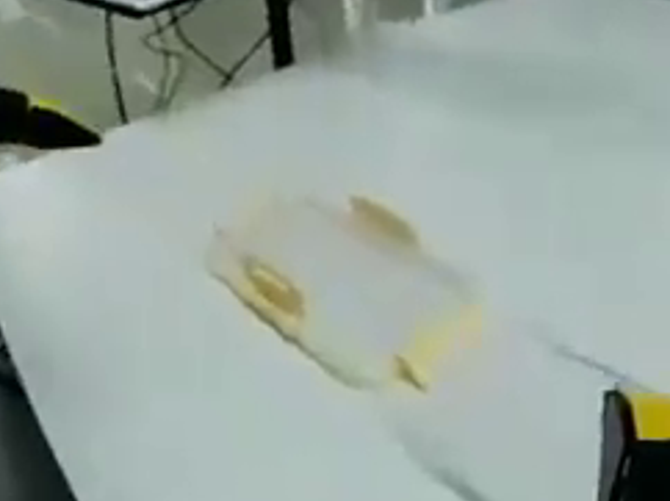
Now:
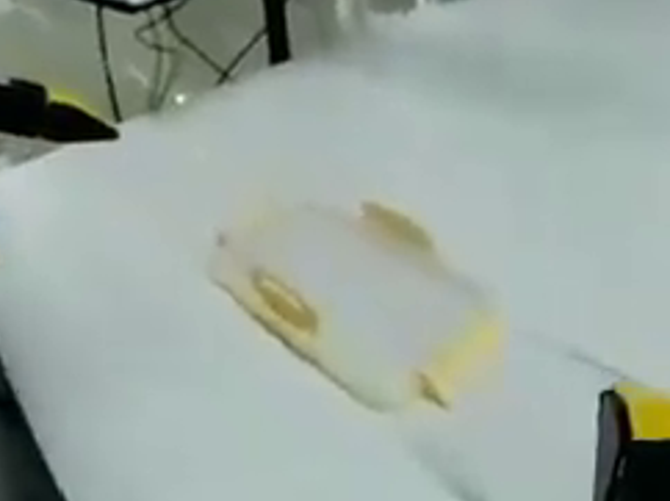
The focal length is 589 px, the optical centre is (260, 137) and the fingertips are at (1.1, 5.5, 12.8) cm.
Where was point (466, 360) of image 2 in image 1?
[445, 343]
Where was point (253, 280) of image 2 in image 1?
[245, 270]
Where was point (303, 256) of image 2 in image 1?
[295, 248]
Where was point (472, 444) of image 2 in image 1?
[455, 429]
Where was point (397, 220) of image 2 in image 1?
[382, 213]
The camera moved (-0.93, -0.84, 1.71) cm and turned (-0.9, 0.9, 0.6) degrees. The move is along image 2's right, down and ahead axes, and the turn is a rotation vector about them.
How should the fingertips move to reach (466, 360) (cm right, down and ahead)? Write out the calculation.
Same point in image 1: (445, 343)
Lens distortion: too large to triangulate
Estimated depth ≈ 28.8 cm
Right of the camera ≈ 11.1 cm
Down from the camera ≈ 12.0 cm
Offset = (right, down, depth) - fingertips = (11.1, 12.0, 28.8) - (1.1, 5.5, 12.8) = (10.0, 6.5, 16.0) cm
Would closing now pinch that exact spot? no
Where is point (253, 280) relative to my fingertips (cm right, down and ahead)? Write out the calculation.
Same point in image 1: (245, 270)
Lens distortion: too large to triangulate
Estimated depth ≈ 34.4 cm
Right of the camera = (x - centre x) · depth / focal length = (253 - 260) · 34.4 / 589 = -0.4 cm
Down from the camera = (y - centre y) · depth / focal length = (280 - 137) · 34.4 / 589 = 8.4 cm
Offset = (right, down, depth) - fingertips = (-0.4, 8.4, 34.4) - (1.1, 5.5, 12.8) = (-1.5, 2.9, 21.6) cm
Would closing now pinch that exact spot? no
